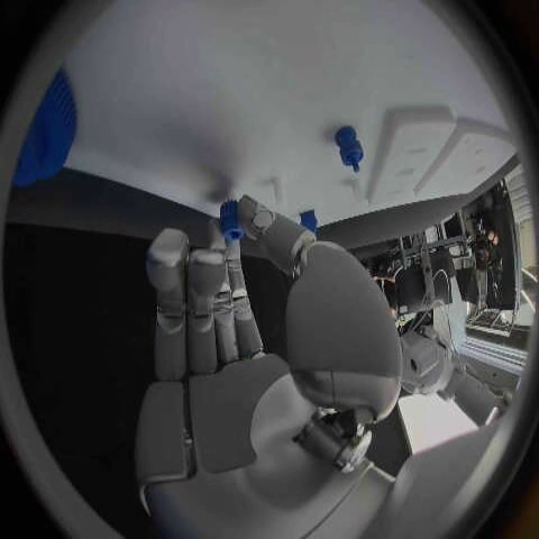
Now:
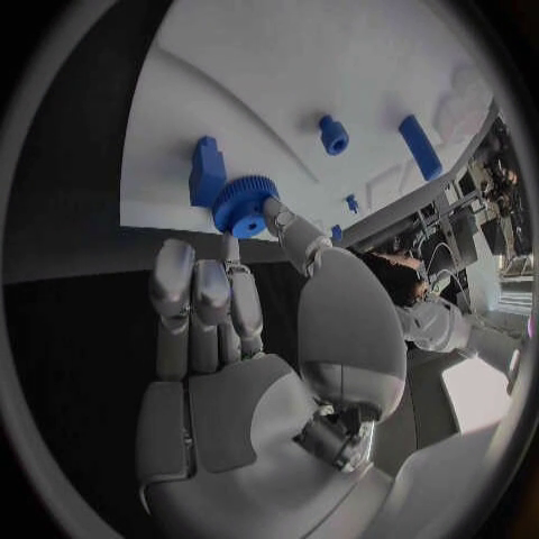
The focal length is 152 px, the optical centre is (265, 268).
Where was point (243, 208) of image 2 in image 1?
moved
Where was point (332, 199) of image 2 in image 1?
[303, 115]
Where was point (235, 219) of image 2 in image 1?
moved
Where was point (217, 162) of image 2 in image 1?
moved
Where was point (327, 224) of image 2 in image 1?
[292, 199]
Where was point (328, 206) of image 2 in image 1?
[292, 139]
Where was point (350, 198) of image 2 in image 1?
[347, 133]
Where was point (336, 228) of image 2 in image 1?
[308, 215]
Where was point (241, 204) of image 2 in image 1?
moved
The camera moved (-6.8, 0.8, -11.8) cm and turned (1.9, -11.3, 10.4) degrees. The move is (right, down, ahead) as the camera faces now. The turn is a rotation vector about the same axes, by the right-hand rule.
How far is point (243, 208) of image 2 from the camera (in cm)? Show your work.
In image 1: it moved, so can't triangulate
Depth by eye ≈ 11.4 cm
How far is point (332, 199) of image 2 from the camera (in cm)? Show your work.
In image 1: (303, 115)
Lens distortion: too large to triangulate
Depth by eye ≈ 17.8 cm
